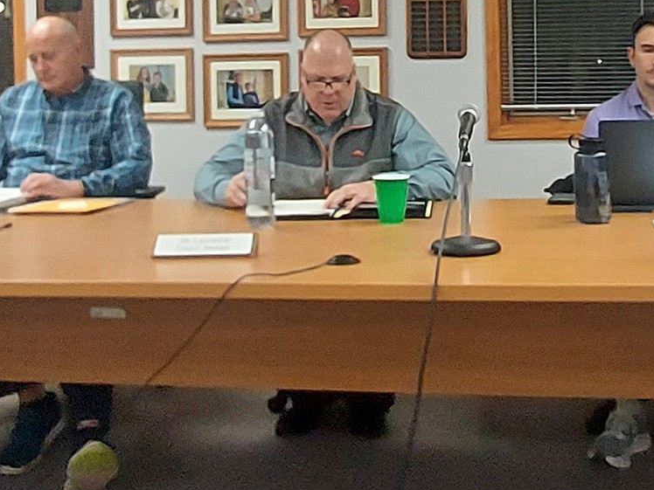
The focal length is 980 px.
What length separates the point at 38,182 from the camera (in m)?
2.55

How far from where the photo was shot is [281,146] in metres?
2.66

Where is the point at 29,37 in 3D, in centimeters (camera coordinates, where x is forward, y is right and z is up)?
(294, -89, 62)

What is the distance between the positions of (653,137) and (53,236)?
1215 mm

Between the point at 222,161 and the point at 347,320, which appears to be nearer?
the point at 347,320

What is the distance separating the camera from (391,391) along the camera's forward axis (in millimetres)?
1589

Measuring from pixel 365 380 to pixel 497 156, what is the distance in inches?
90.2

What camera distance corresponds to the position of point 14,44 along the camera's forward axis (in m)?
4.06

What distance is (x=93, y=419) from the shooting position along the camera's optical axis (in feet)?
7.44

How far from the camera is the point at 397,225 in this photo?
1.95 meters

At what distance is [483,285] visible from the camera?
1.33 m

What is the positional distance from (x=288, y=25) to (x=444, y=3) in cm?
61

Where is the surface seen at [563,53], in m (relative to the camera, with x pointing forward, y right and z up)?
(3.81, 0.93, 0.75)

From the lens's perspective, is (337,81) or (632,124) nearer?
(632,124)

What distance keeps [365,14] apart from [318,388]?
2387mm

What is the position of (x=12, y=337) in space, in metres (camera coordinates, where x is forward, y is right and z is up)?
(1.73, -0.55, -0.16)

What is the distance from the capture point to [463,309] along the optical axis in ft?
5.11

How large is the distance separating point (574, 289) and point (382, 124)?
4.57 feet

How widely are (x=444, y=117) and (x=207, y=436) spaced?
69.1 inches

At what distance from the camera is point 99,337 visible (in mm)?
1699

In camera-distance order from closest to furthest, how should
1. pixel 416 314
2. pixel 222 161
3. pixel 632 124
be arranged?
pixel 416 314 → pixel 632 124 → pixel 222 161

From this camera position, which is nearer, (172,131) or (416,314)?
(416,314)

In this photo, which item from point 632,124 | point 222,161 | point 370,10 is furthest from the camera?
point 370,10
